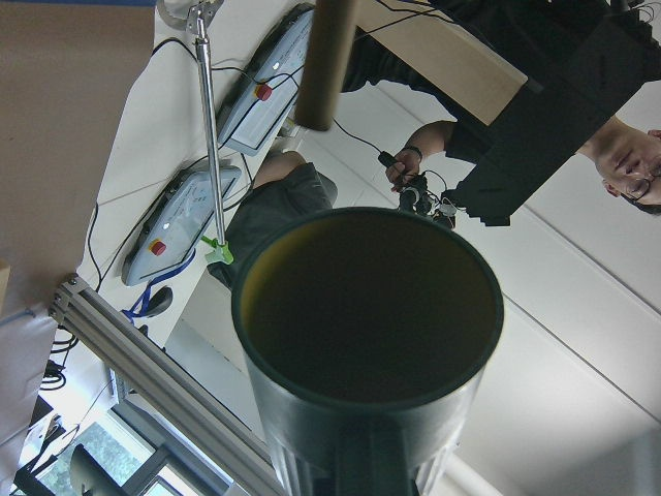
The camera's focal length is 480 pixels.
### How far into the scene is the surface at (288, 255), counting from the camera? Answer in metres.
0.170 metres from the camera.

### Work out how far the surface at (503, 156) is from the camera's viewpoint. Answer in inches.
Looks like 36.5 inches.

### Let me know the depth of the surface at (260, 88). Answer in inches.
Estimated at 33.3 inches.

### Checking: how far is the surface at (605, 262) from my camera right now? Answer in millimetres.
Approximately 2194 millimetres.

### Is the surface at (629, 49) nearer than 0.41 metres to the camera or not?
No.

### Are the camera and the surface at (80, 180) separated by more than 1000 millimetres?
No.

